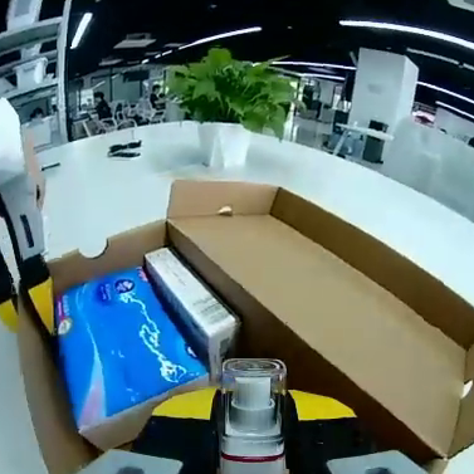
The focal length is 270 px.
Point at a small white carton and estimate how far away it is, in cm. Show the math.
Position in the image: (194, 304)
Opposite edges: (178, 319), (216, 296)
Size in the image = √((216 − 178)² + (319 − 296)²) = 44 px
Real size ≈ 3.5 cm
Depth = focal length × real size / size in the image = 270 × 3.5 / 44 = 21.5 cm
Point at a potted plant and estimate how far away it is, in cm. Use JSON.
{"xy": [225, 98], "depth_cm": 53.6}
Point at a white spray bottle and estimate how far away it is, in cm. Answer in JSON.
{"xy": [252, 470], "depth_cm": 7.8}
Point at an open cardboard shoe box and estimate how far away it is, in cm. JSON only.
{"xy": [362, 301], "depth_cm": 21.1}
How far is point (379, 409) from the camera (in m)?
0.115
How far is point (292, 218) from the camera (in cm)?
32.0
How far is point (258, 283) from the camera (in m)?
0.190
